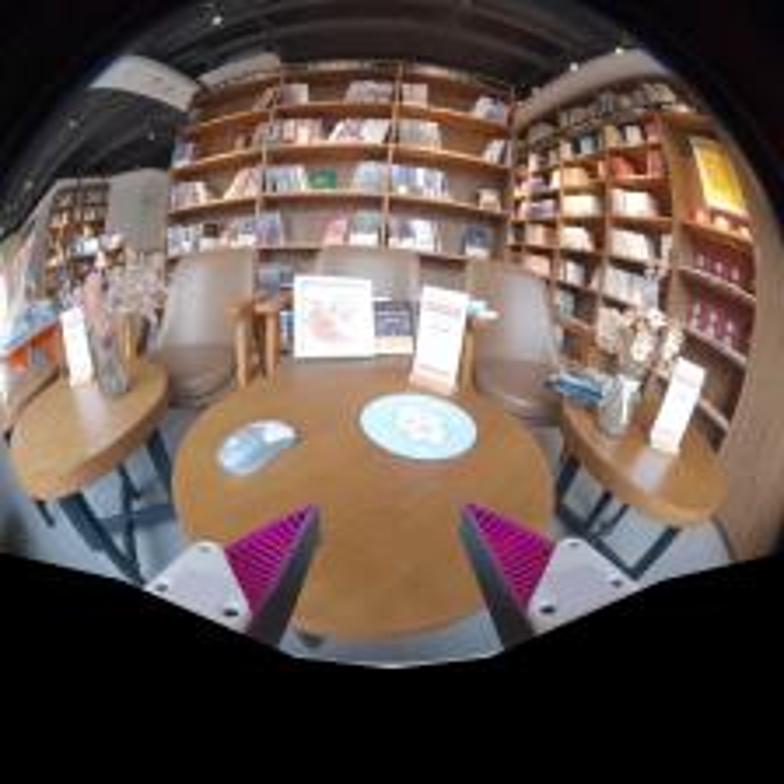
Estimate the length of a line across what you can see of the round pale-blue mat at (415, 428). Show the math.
Real span: about 19.6 cm
Edges: (362, 428), (474, 428)
Span in the image = 474 - 362 = 112 px
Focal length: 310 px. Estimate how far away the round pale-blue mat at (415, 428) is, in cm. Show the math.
Distance from the camera = focal length * real span / span in the image = 310 * 19.6 / 112 = 54.2 cm
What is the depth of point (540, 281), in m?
1.25
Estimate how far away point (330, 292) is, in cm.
102.1
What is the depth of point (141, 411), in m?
0.44
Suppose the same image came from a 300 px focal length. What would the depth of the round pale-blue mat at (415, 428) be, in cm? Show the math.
Distance from the camera = focal length * real span / span in the image = 300 * 19.6 / 112 = 52.5 cm
